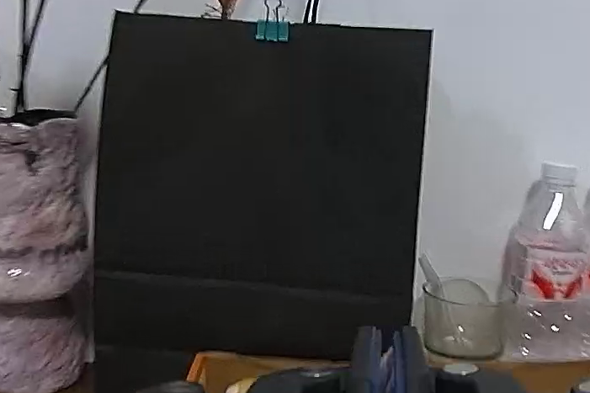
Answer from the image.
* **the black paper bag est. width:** 0.25 m
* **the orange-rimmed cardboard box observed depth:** 0.50 m
